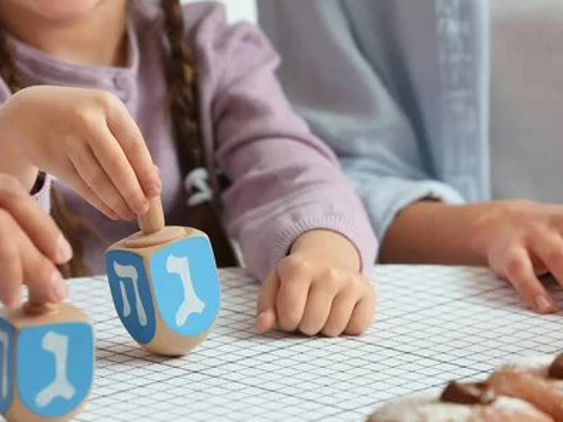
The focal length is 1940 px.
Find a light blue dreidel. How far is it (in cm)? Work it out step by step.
Position in the image: (164, 284)
Edge pixels: (151, 200), (180, 354)
Apparent size = sqrt((180 - 151)^2 + (354 - 200)^2) = 157 px
Actual size: about 8.4 cm
Depth = focal length * actual size / apparent size = 1940 * 8.4 / 157 = 103.8 cm
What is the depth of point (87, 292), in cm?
116.1
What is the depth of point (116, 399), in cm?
98.1
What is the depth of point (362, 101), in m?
1.478
